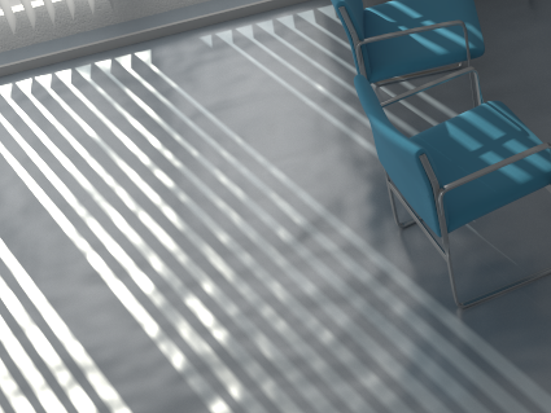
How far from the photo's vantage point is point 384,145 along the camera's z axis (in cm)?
378

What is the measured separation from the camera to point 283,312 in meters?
4.07

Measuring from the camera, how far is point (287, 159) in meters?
4.74

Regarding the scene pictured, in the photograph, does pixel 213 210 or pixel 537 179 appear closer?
pixel 537 179

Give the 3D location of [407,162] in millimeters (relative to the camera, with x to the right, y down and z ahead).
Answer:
(406, -134, 3548)

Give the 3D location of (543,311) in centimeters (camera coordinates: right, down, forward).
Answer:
(89, 35, 379)

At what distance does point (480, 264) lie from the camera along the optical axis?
159 inches

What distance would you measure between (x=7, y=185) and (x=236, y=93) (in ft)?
3.55

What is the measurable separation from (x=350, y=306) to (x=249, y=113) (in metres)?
1.33

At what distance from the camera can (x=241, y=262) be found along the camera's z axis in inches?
170

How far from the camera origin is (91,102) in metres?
5.40

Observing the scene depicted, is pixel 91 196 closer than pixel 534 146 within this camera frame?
No

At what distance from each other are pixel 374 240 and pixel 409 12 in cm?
97

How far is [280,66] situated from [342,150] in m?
0.74

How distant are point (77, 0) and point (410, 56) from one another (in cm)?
211

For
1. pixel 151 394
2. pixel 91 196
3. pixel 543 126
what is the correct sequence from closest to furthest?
pixel 151 394 < pixel 543 126 < pixel 91 196

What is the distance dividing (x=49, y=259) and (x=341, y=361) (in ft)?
4.57

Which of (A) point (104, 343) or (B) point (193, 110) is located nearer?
(A) point (104, 343)

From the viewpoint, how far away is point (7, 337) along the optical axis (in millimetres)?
4306

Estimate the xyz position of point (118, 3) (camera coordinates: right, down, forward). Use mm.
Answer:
(-774, -999, 5838)

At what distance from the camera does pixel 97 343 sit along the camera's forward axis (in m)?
4.17

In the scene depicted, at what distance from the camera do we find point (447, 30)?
175 inches

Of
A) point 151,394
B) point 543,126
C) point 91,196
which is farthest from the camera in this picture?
point 91,196
